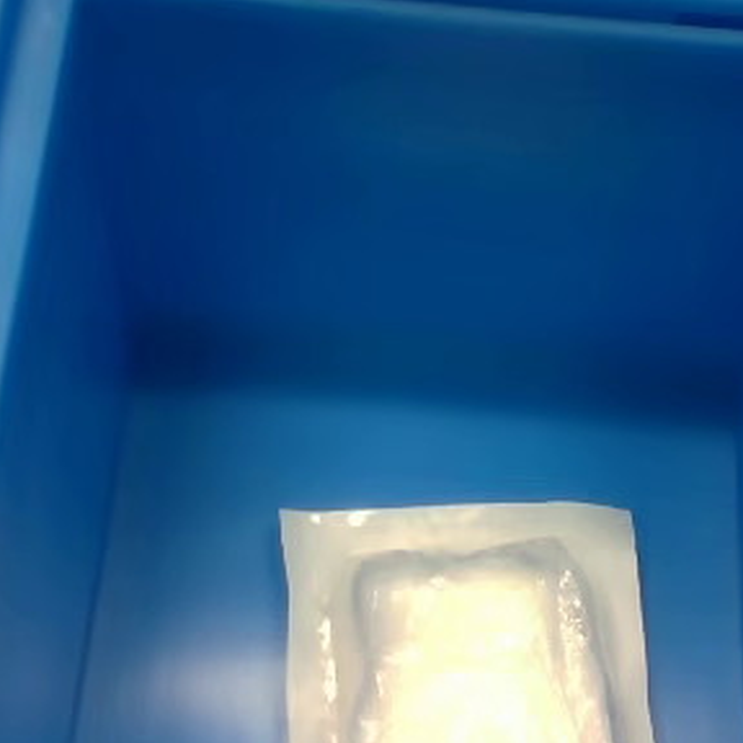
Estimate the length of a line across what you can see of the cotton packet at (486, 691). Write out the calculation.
Actual size ≈ 6.7 cm
Edge pixels: (287, 691), (646, 691)
Size in the image = 646 − 287 = 359 px
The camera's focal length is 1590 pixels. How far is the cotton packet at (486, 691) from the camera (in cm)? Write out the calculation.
Distance from the camera = focal length × actual size / size in the image = 1590 × 6.7 / 359 = 29.7 cm
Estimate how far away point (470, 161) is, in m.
0.272
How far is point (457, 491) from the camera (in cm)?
32.6
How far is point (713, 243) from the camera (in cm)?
29.0
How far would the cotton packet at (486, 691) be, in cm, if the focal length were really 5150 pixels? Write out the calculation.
Distance from the camera = focal length × actual size / size in the image = 5150 × 6.7 / 359 = 96.1 cm
